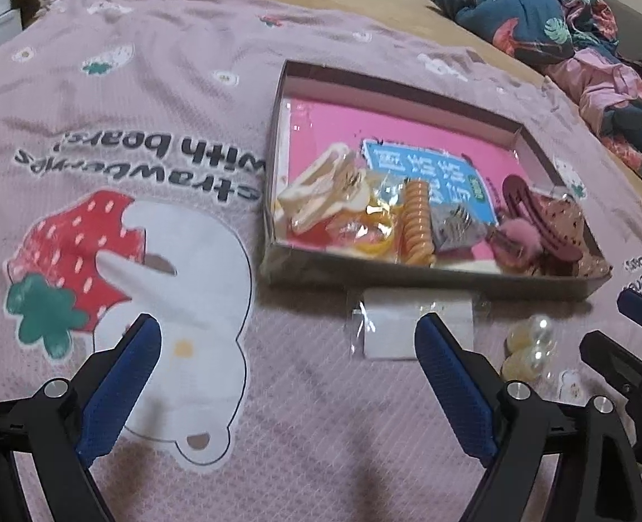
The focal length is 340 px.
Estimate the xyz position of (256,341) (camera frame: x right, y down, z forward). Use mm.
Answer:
(-32, 41, 171)

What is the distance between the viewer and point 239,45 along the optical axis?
1.152 feet

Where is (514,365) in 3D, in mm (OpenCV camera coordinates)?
(123, 68, 185)

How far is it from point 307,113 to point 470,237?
0.619ft

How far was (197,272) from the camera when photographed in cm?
18.5

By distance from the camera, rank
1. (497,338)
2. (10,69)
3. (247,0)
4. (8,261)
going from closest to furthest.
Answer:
(8,261)
(497,338)
(10,69)
(247,0)

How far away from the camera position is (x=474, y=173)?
1.025 feet

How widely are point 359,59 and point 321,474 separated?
44.4cm

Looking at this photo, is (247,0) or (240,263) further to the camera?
(247,0)

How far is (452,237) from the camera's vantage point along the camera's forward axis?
233 millimetres

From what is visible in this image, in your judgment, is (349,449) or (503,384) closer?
(503,384)

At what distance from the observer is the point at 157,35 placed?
33.6 centimetres

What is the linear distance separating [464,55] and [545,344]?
0.557 meters

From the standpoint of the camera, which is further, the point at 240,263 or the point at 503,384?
the point at 240,263

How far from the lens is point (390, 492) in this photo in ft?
0.452

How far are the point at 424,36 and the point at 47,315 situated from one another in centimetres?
86.1

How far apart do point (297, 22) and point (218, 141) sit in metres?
0.367

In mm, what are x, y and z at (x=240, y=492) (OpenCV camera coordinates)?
(-32, 103, 123)

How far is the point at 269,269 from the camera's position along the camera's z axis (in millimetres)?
185

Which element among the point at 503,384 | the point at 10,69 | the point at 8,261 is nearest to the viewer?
the point at 503,384

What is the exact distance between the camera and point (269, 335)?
175 mm

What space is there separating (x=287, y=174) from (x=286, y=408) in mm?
168

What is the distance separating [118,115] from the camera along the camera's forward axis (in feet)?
0.774
